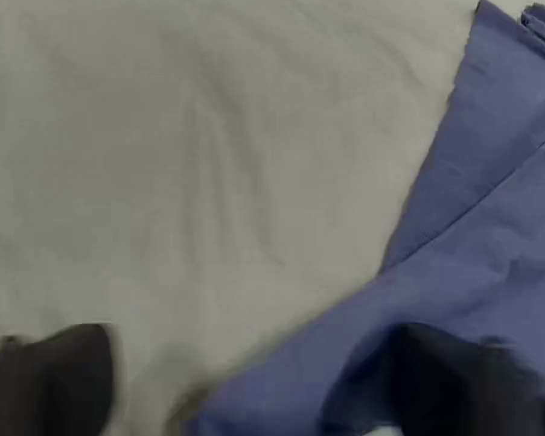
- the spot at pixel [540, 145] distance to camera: 19 centimeters
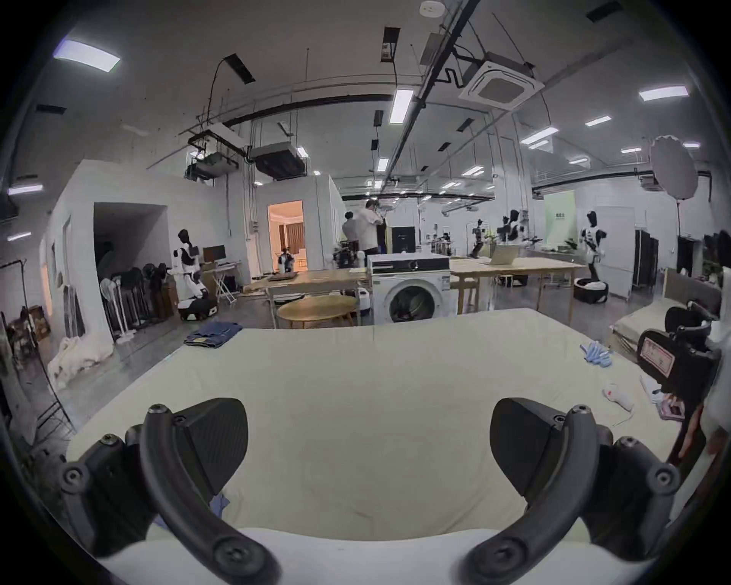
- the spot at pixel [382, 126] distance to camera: 623 centimeters
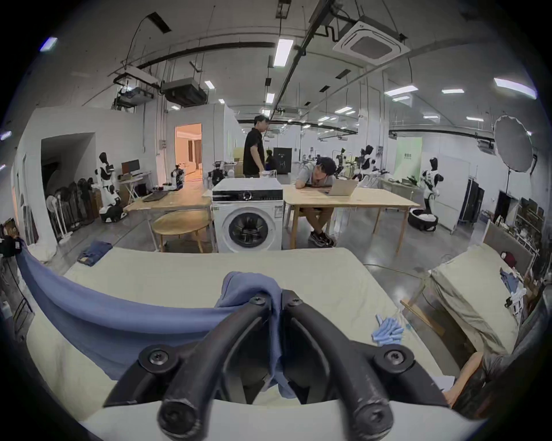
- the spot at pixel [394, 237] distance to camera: 230 centimeters
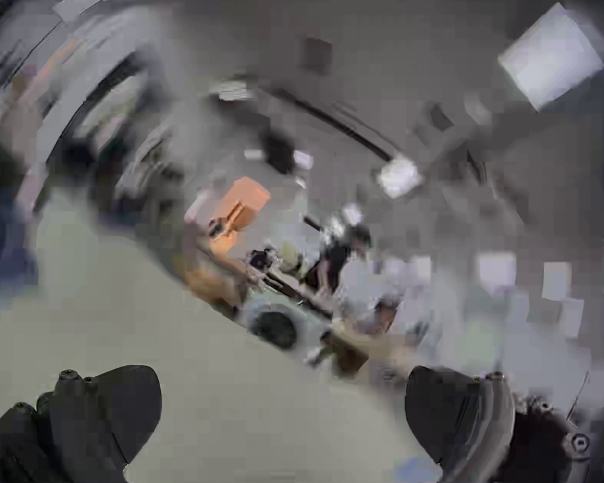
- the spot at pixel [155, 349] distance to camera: 50 centimeters
